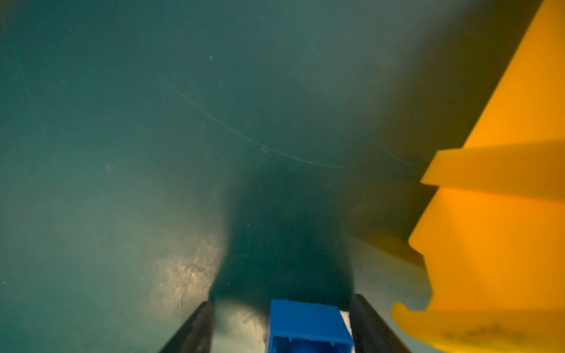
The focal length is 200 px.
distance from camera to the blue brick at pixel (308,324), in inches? 3.3 in
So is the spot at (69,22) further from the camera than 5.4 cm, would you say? Yes
